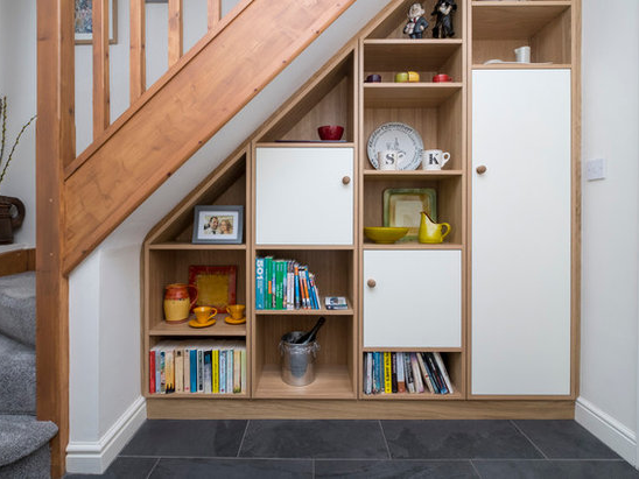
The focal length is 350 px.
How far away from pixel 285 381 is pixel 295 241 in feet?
2.21

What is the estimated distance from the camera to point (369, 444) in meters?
1.40

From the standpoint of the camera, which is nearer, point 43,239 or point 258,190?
point 43,239

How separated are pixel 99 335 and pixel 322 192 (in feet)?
3.32

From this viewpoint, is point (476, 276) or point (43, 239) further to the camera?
point (476, 276)

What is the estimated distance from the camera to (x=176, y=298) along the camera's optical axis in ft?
5.40

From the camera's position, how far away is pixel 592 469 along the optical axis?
129cm

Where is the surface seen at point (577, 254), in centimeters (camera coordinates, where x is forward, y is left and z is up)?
(158, -113, -7)

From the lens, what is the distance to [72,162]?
45.6 inches

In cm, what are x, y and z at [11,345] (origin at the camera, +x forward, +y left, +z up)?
(129, 117, -40)

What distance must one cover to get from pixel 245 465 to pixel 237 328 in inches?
21.6

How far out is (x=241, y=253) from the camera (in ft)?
6.27

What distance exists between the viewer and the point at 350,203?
1556mm

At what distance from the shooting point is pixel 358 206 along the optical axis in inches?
61.3

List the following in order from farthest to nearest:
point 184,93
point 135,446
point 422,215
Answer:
point 422,215
point 135,446
point 184,93

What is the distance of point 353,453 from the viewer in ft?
4.41

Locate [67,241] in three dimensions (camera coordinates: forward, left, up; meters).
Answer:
(1.16, 0.86, -0.01)

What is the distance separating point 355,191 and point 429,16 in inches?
40.6

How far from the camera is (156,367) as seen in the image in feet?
5.08

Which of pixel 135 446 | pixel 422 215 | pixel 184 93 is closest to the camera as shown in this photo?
pixel 184 93

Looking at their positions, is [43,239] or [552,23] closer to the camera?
[43,239]

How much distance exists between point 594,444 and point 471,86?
5.05 feet

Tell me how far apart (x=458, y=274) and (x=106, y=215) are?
1.41 meters
